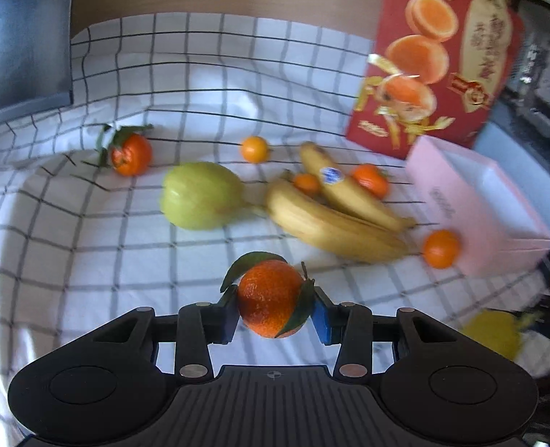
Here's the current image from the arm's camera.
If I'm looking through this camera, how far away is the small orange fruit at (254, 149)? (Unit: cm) Around 30.3 centimetres
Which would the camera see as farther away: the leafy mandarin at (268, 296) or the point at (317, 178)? The point at (317, 178)
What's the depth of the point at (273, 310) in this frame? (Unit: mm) Around 123 millimetres
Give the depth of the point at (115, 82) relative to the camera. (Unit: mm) Around 273 millimetres
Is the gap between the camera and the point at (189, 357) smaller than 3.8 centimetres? No
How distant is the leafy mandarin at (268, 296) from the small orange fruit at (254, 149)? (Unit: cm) Around 21.5 centimetres
